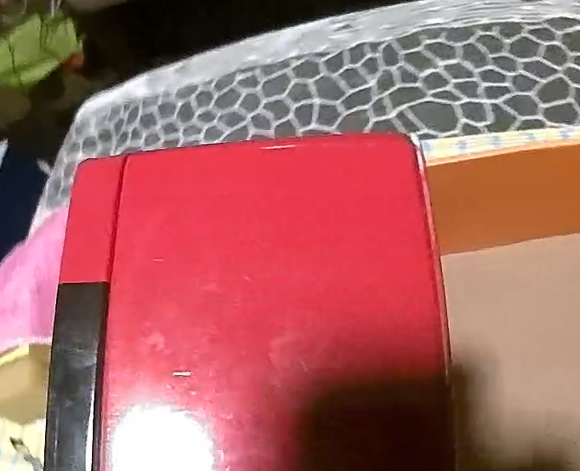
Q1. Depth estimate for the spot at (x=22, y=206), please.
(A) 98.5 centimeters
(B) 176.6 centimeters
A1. A

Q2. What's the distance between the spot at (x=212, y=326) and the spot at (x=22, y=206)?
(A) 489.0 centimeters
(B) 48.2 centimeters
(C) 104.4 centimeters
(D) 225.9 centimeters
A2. C

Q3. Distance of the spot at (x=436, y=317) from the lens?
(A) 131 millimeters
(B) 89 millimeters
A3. B

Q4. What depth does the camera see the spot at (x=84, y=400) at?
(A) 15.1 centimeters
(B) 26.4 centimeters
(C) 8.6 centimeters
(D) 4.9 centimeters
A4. C

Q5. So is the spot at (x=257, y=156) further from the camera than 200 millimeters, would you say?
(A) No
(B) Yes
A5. A

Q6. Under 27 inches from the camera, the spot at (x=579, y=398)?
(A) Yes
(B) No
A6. A

